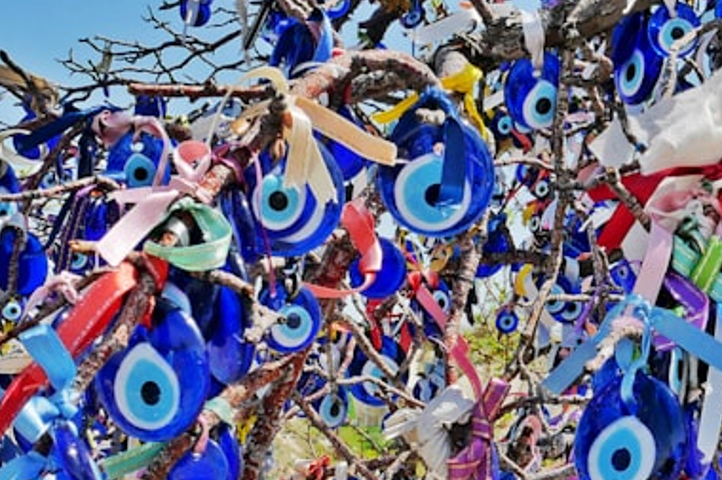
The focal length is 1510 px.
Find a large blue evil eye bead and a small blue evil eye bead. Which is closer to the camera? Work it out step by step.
Large blue evil eye bead: at (437, 171), depth ≈ 122.7 cm
Small blue evil eye bead: at (156, 380), depth ≈ 104.3 cm
Comparison: 104.3 < 122.7
Closer: small blue evil eye bead
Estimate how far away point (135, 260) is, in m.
1.032
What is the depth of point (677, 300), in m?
1.053
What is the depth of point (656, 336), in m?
1.037
